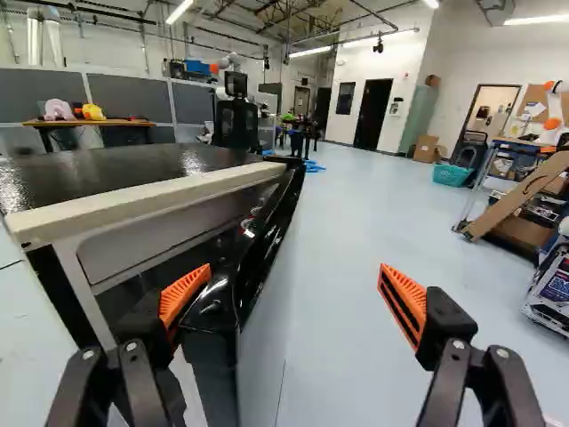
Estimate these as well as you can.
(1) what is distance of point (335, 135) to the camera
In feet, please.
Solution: 26.2 ft
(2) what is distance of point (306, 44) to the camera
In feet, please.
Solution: 25.1 ft
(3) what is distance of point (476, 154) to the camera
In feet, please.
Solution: 12.5 ft
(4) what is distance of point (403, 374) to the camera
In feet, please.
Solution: 2.8 ft
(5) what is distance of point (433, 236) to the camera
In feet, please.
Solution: 6.7 ft
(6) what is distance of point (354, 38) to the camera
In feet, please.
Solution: 20.8 ft
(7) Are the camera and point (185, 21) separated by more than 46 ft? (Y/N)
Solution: N
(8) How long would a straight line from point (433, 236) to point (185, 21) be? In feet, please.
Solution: 28.4 ft
